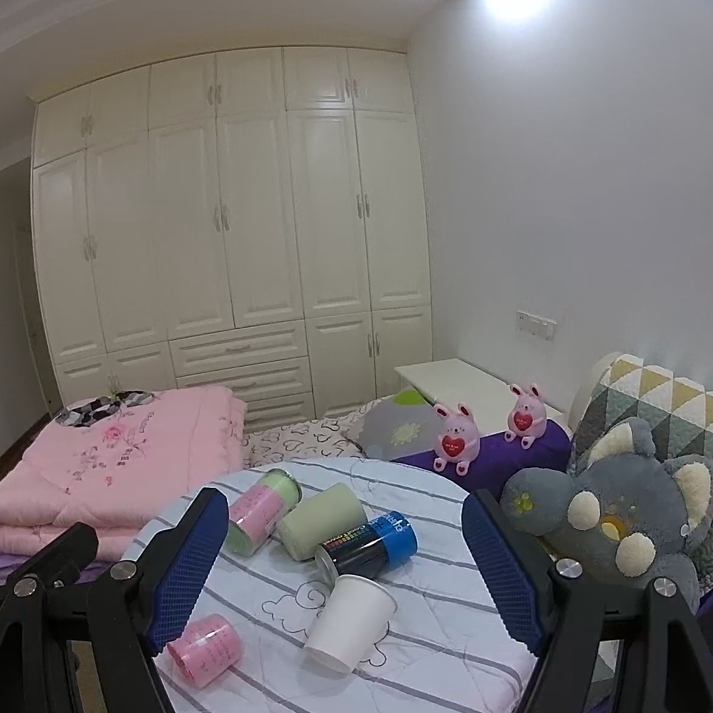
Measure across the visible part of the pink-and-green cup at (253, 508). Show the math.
Actual size ≈ 6.4 cm
Edges: (240, 495), (274, 528)
Size in pixels = √((274 - 240)² + (528 - 495)²) = 47 px
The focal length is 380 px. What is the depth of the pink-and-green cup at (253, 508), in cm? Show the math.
Distance = focal length × actual size / size in pixels = 380 × 6.4 / 47 = 51.7 cm
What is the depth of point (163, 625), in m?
0.064
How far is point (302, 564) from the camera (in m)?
0.453
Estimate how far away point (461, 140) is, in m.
1.473
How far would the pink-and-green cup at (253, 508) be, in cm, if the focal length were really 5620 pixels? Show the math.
Distance = focal length × actual size / size in pixels = 5620 × 6.4 / 47 = 765.3 cm
